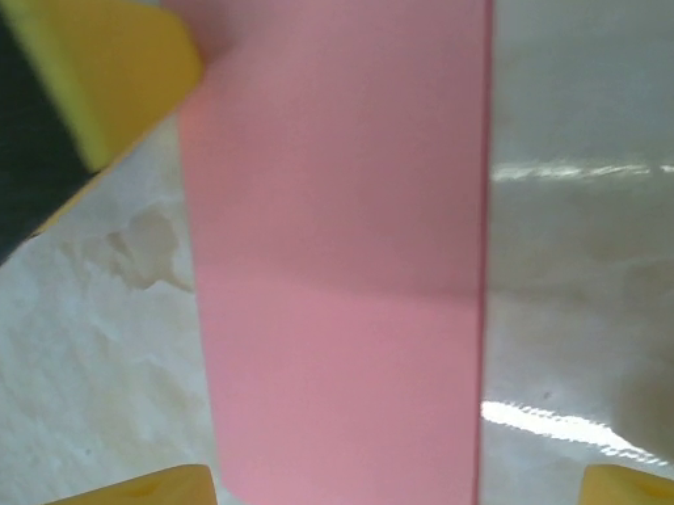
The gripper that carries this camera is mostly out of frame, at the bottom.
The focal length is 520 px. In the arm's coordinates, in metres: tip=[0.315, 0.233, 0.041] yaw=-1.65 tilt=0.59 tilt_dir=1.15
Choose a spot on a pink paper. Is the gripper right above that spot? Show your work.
Pink paper: at (335, 125)
Going straight down, the gripper lands at: (471, 416)
Offset right in the image ≈ -0.035 m
Offset up in the image ≈ 0.064 m
Image right, in the arm's axes = (cos(yaw), sin(yaw)) = (cos(-1.65), sin(-1.65)) = (-0.079, -0.997)
Image up, in the arm's axes = (-sin(yaw), cos(yaw)) = (0.997, -0.079)
Move = offset right × image right + offset up × image up = -0.035 × (-0.079, -0.997) + 0.064 × (0.997, -0.079) = (0.067, 0.030) m
Goal = tip + move = (0.315, 0.233) + (0.067, 0.030) = (0.382, 0.263) m
Length of the move = √(0.067² + 0.030²) = 0.073 m
Lined up (within 0.02 m)? 0.073 ≥ 0.02, so no
